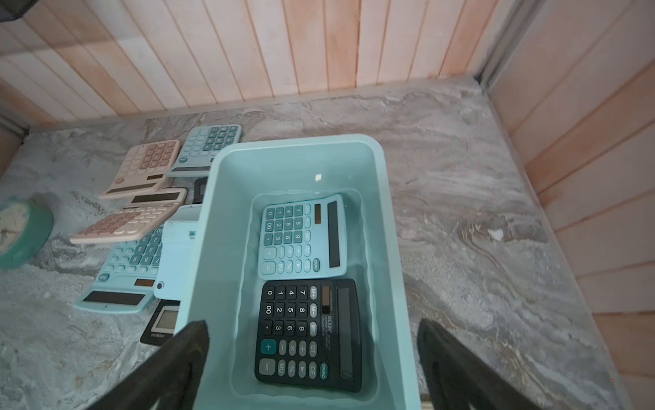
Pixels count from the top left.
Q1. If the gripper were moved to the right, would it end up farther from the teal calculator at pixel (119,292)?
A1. yep

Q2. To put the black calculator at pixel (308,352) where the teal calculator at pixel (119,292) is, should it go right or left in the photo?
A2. left

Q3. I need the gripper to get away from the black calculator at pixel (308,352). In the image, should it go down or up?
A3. up

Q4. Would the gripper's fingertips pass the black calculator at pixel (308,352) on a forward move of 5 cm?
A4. nope

